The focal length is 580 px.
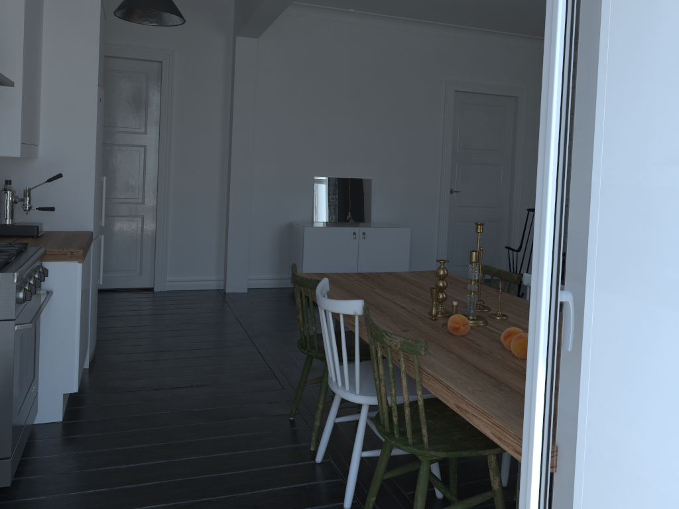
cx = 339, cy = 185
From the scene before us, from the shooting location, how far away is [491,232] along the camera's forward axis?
741 cm

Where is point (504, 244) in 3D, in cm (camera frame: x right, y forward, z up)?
(211, 748, -76)

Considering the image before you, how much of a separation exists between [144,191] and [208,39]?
1709 mm

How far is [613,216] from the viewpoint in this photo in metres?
15.0

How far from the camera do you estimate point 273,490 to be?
2.42 meters

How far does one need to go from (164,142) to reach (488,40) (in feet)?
13.4

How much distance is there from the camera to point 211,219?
20.3ft

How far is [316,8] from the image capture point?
6.40 metres

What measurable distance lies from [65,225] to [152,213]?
2.39m

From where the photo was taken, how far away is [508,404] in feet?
5.29

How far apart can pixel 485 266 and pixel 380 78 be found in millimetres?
3768

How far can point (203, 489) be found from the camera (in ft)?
7.89

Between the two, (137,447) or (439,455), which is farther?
(137,447)

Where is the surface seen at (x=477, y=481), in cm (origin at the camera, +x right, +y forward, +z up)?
(61, 257, -130)

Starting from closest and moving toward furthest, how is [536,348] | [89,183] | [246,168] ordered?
[536,348] < [89,183] < [246,168]

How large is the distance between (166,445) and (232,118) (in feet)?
12.5

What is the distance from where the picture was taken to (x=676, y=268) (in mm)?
14597

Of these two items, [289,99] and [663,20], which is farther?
[663,20]

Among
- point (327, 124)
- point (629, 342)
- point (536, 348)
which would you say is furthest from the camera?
point (629, 342)

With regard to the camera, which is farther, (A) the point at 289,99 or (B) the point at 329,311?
(A) the point at 289,99

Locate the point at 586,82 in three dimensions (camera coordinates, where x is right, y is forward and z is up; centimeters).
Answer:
(637, 1506, 264)

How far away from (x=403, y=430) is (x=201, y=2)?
16.8ft

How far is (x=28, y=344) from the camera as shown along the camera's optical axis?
261cm
